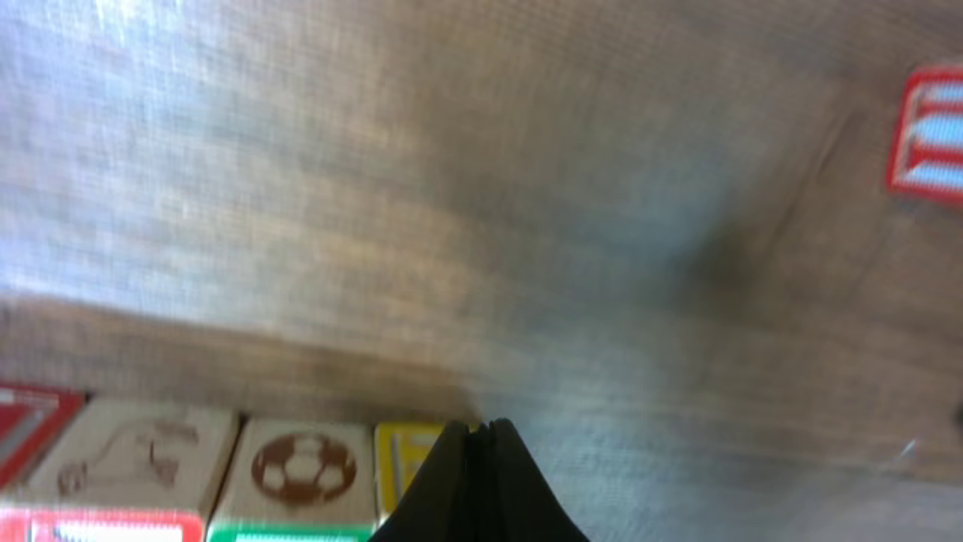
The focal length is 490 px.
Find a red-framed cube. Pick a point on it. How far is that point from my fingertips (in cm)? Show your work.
Where the fingertips would meet: pixel (477, 445), depth ≈ 9.5 cm
Red-framed cube: pixel (932, 134), depth ≈ 11.5 cm
Forward = object depth - fingertip depth = 11.5 - 9.5 = 2.0 cm
Right of the fingertips ≈ 10.8 cm
Down from the fingertips ≈ -6.6 cm
Straight-line distance = sqrt(forward^2 + right^2 + down^2) = sqrt(2.0^2 + 10.8^2 + (-6.6)^2) = 12.8 cm
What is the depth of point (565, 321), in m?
0.124
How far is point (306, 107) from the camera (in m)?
0.093
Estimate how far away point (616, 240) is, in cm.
11.8
